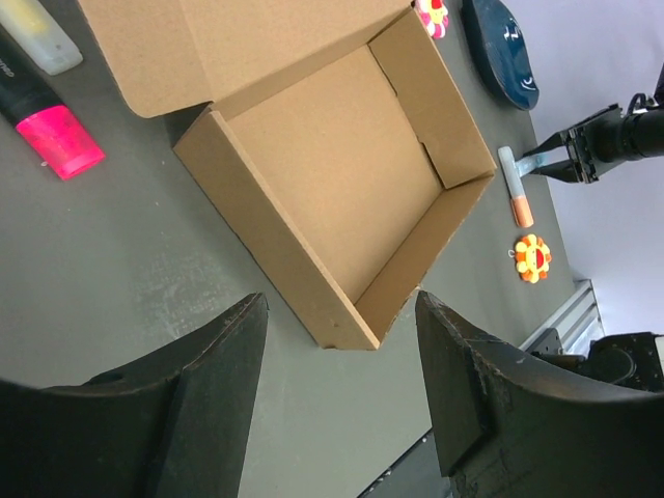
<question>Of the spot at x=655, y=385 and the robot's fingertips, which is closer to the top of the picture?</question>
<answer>the robot's fingertips</answer>
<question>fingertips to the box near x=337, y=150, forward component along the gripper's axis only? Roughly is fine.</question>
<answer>0.22 meters</answer>
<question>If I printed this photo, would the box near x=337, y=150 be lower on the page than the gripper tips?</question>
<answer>no</answer>
